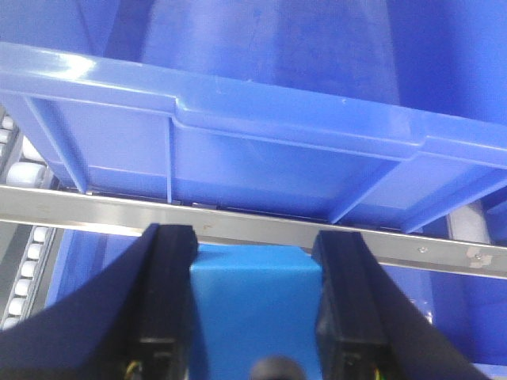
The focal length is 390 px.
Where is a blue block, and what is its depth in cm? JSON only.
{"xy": [257, 293], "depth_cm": 9.9}
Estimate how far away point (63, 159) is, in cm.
25.7
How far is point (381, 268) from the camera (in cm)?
9.7
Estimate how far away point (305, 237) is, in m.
0.33
